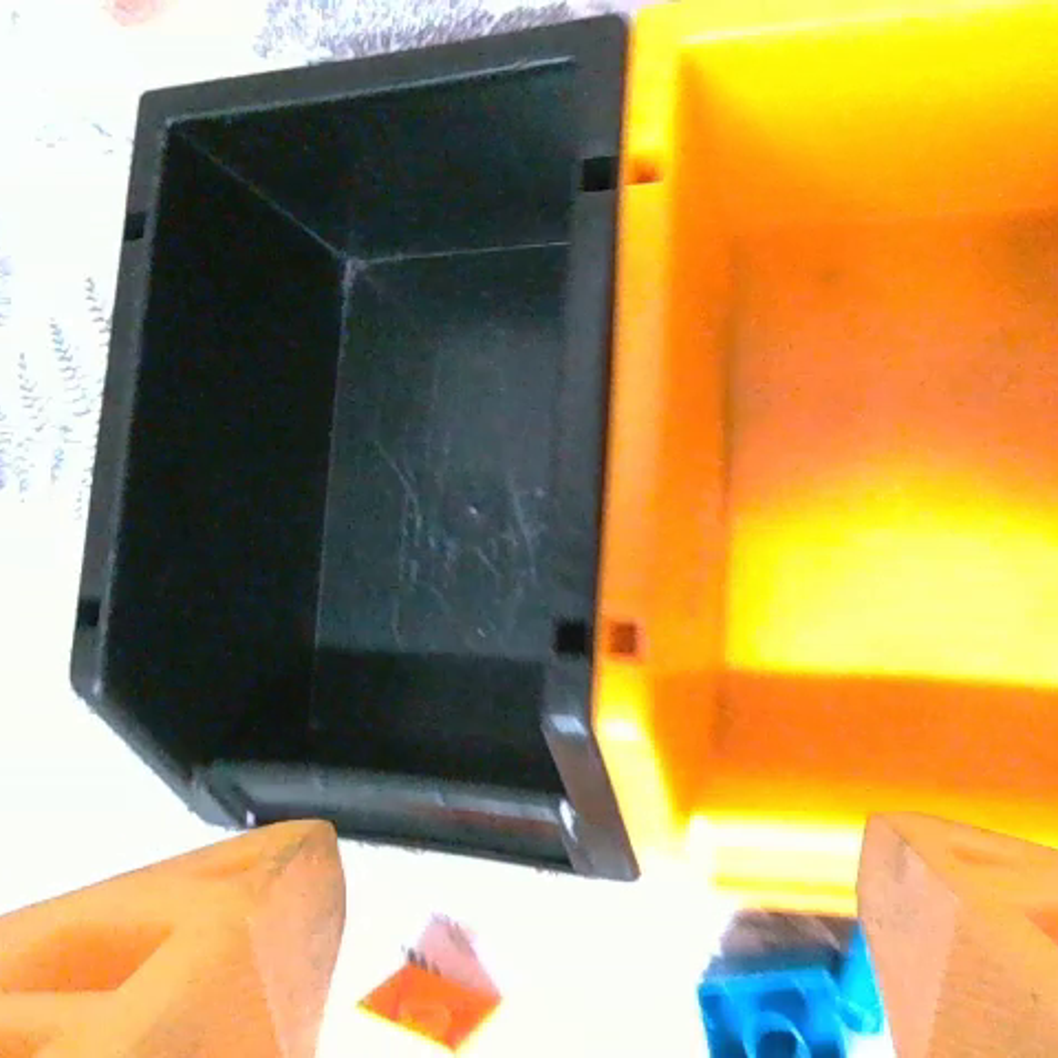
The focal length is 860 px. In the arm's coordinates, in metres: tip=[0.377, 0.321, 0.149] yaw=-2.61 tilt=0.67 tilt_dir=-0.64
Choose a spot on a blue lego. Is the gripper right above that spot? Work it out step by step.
Blue lego: pixel (779, 1019)
Where the gripper would land: (749, 754)
Gap right in the image ≈ 0.005 m
Gap up in the image ≈ -0.056 m
Image right, in the arm's axes = (cos(yaw), sin(yaw)) = (cos(-2.61), sin(-2.61)) = (-0.862, -0.507)
Image up, in the arm's axes = (-sin(yaw), cos(yaw)) = (0.507, -0.862)
Move = gap right * image right + gap up * image up = 0.005 * (-0.862, -0.507) + (-0.056) * (0.507, -0.862) = (-0.033, 0.046) m
Goal = tip + move = (0.377, 0.321) + (-0.033, 0.046) = (0.344, 0.367) m
Length of the move = sqrt((-0.033)^2 + 0.046^2) = 0.057 m
Lined up (within 0.02 m)? 0.057 >= 0.02, so no
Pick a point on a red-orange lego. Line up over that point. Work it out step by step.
Red-orange lego: pixel (430, 997)
Where the gripper would land: (749, 754)
Gap right in the image ≈ -0.088 m
Gap up in the image ≈ -0.064 m
Image right, in the arm's axes = (cos(yaw), sin(yaw)) = (cos(-2.61), sin(-2.61)) = (-0.862, -0.507)
Image up, in the arm's axes = (-sin(yaw), cos(yaw)) = (0.507, -0.862)
Move = gap right * image right + gap up * image up = -0.088 * (-0.862, -0.507) + (-0.064) * (0.507, -0.862) = (0.043, 0.100) m
Goal = tip + move = (0.377, 0.321) + (0.043, 0.100) = (0.420, 0.421) m
Length of the move = sqrt(0.043^2 + 0.100^2) = 0.109 m
Lined up to begin with (within 0.02 m)? 0.109 >= 0.02, so no
